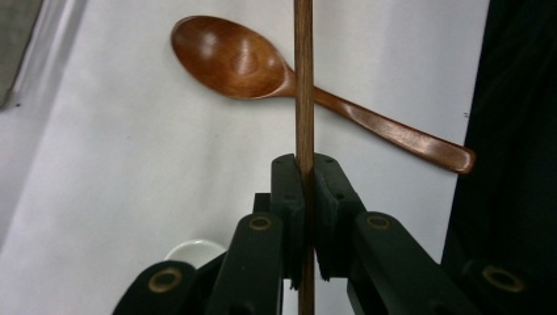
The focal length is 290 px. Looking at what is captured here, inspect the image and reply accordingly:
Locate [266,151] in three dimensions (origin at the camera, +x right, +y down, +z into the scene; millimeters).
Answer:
(-7, -4, 166)

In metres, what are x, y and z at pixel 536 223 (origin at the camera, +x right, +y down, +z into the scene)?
(0.170, 0.043, 0.186)

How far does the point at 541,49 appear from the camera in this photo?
22.1 cm

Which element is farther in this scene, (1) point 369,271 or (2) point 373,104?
(2) point 373,104

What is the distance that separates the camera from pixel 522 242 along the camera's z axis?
189 mm

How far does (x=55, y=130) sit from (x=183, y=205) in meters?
0.087

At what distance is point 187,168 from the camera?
0.164 meters

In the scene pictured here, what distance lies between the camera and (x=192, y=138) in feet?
0.543

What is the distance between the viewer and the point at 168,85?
16.9cm

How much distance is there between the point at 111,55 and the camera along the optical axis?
17.0cm

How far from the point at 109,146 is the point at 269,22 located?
0.394 feet

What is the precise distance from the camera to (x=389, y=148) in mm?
167

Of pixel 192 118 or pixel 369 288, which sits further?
pixel 192 118

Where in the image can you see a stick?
(302, 79)

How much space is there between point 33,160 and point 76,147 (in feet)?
0.083

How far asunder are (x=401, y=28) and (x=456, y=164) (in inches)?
3.51

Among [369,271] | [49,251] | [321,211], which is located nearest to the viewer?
[369,271]

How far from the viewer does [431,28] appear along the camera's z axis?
0.578ft
